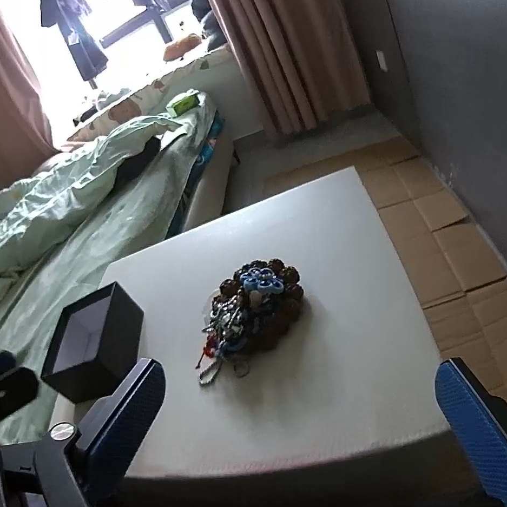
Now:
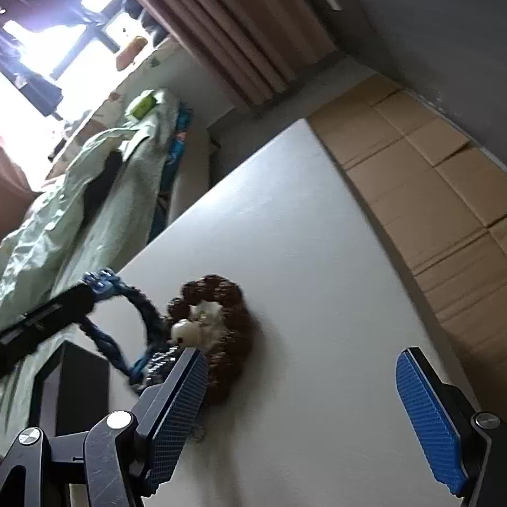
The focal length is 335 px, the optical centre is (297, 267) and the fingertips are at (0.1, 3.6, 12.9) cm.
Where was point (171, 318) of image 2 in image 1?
[237, 283]
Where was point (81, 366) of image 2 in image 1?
[123, 308]
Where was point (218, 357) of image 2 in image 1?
[277, 316]
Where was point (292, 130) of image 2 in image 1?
[345, 172]
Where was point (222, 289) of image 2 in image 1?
[287, 270]
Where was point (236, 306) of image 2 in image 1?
[297, 284]
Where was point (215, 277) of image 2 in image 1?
[280, 261]
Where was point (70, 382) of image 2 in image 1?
[114, 319]
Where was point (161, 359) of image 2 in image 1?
[228, 311]
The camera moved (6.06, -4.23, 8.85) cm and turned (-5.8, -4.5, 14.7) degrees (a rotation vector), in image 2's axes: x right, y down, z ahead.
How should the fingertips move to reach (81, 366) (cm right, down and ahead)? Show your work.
Same point in image 1: (123, 308)
Lens distortion: too large to triangulate
Depth by eye ≈ 27.4 cm
Right of the camera ≈ -21.7 cm
Down from the camera ≈ 9.9 cm
Offset = (right, down, depth) − fingertips = (-21.7, 9.9, 27.4) − (0.1, 3.6, 12.9) = (-21.8, 6.3, 14.5) cm
Would the fingertips close on that exact spot? no
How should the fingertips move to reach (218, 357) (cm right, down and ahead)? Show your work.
Same point in image 1: (277, 316)
Lens distortion: small
With the camera's turn undone = (277, 316) rotated by (5.8, 4.5, -14.7) degrees = (312, 282)
Disparity in x = 312 − 218 = 94 px
Pixels from centre = 312 − 297 = 15 px
Depth = (focal length × move right − pixels from centre × move ahead) ÷ disparity = (335 × 6.06 − 15 × 8.85) ÷ 94 = (2030.1 − 132.75) ÷ 94 = 1897.35 ÷ 94 = 20.2 cm
Right of the camera ≈ -5.0 cm
Down from the camera ≈ 5.7 cm
Offset = (right, down, depth) − fingertips = (-5.0, 5.7, 20.2) − (0.1, 3.6, 12.9) = (-5.1, 2.1, 7.3) cm
Would the fingertips close on that exact spot? no
